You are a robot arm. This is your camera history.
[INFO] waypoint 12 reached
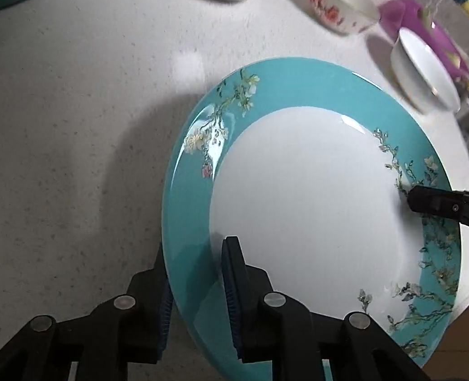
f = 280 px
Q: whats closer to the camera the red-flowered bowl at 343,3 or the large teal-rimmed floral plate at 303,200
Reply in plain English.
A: From the camera's viewpoint, the closer of the red-flowered bowl at 343,3 and the large teal-rimmed floral plate at 303,200 is the large teal-rimmed floral plate.
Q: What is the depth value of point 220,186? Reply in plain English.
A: The picture puts point 220,186 at a depth of 117 mm.
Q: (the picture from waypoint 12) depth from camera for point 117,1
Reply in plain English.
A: In camera coordinates, point 117,1 has a depth of 199 mm.
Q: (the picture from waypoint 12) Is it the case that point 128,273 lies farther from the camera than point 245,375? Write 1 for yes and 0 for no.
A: 1
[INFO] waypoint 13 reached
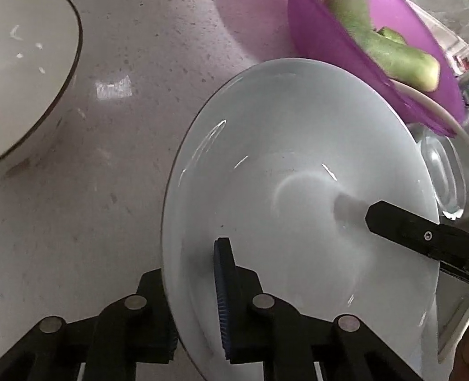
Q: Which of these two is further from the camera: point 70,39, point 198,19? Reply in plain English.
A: For point 70,39 versus point 198,19, the deeper object is point 198,19.
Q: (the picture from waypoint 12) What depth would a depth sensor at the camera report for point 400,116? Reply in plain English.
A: The z-distance from the camera to point 400,116 is 167 mm.
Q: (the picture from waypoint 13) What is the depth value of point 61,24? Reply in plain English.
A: The scene depth at point 61,24 is 99 mm.
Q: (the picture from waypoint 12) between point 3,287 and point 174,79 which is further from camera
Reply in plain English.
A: Looking at point 3,287 and point 174,79, the one further back is point 174,79.
